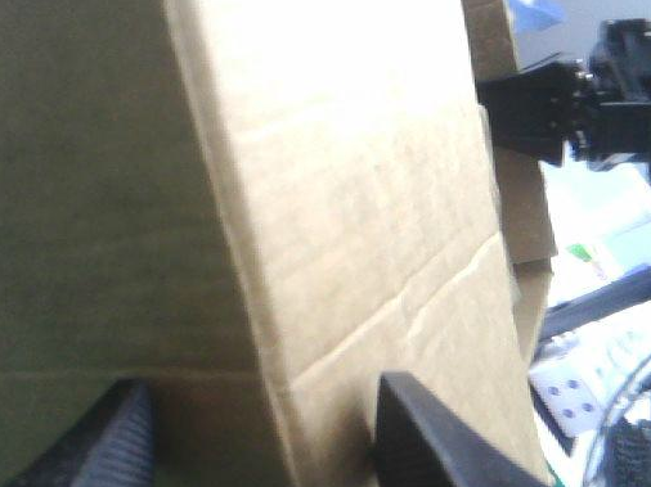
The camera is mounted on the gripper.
wrist view, how much up or down to line the jaws with the box at [209, 188]? Roughly is fine. Answer: Just 5 cm up.
Sideways distance, fingertips to the box at [209, 188]? Roughly is fine. Answer: Just about 1 cm to the left.
Tell me the distance between the camera and the box at [209, 188]. Roughly is fine. Answer: Its depth is about 10 cm.
